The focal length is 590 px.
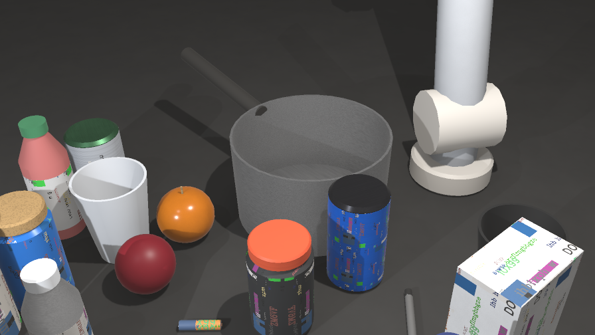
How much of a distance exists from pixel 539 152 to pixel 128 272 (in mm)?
619

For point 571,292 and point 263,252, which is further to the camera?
point 571,292

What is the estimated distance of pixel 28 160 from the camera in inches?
26.77

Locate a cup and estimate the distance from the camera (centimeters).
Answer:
(113,213), 65.0 centimeters

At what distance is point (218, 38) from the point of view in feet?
4.134

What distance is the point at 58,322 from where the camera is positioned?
0.514 metres

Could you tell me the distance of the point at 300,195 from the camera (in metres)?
0.657

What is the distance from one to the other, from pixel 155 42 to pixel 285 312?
0.838m

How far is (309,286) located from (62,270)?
27.0 cm

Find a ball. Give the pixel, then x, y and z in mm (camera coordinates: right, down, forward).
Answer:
[145,264], at (-162, 103, 627)

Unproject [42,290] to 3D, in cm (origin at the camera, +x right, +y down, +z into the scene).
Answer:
(-21.7, 10.4, 50.2)

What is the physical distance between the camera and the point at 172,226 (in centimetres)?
69.8

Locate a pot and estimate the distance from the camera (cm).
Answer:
(297, 152), 85.4 cm

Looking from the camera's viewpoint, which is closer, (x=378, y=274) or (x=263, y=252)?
(x=263, y=252)

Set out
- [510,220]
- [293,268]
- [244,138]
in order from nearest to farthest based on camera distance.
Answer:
[293,268] < [510,220] < [244,138]

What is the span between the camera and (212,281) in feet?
2.236

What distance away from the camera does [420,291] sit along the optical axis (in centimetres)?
66.5

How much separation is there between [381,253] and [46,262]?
33.6 cm

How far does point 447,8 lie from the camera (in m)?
0.716

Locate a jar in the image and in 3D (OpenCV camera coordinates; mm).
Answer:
[281,278], at (-15, 103, 551)

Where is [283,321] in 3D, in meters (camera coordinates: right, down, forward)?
(-0.014, 0.153, 0.585)
